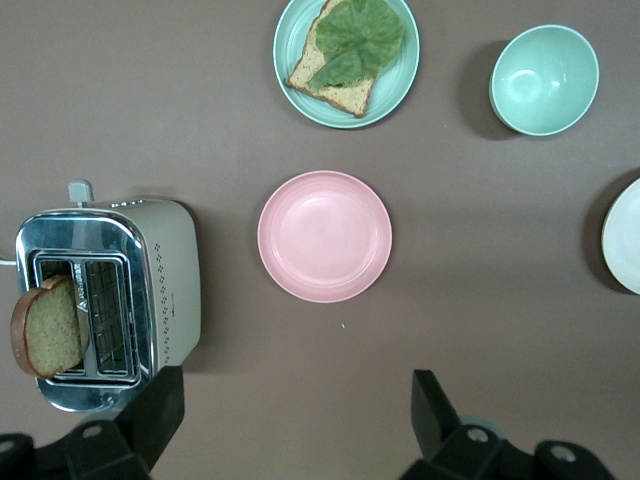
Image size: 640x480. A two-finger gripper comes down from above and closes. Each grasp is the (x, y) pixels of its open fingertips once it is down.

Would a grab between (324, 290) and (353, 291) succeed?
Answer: No

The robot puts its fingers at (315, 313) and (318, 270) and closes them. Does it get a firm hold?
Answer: Yes

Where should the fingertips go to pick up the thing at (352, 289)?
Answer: [[368, 246], [395, 252]]

